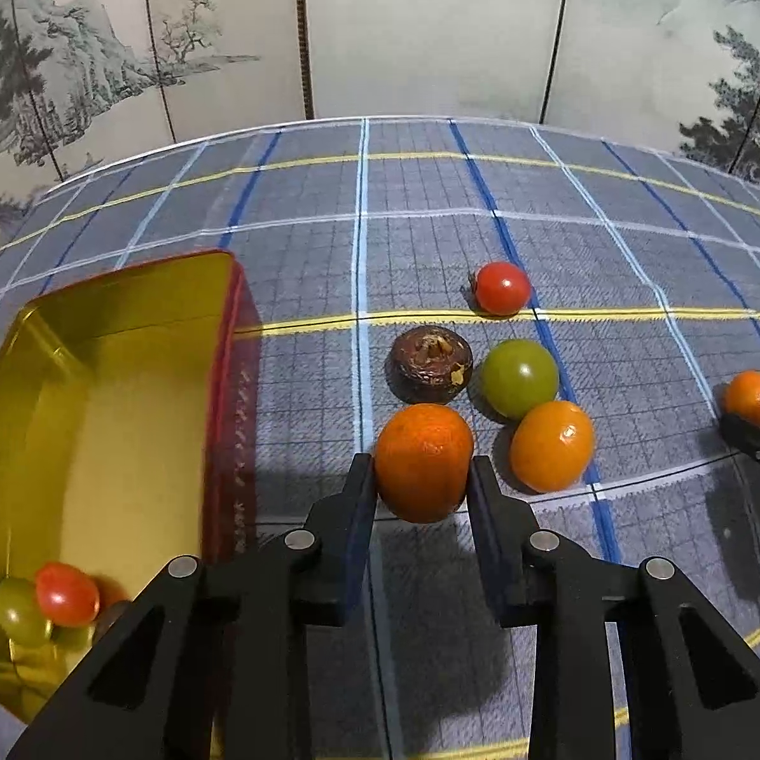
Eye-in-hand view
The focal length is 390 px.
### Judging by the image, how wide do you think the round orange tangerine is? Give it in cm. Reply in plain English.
Maybe 2.8 centimeters.

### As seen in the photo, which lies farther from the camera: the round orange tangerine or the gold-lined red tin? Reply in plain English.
The more distant is the gold-lined red tin.

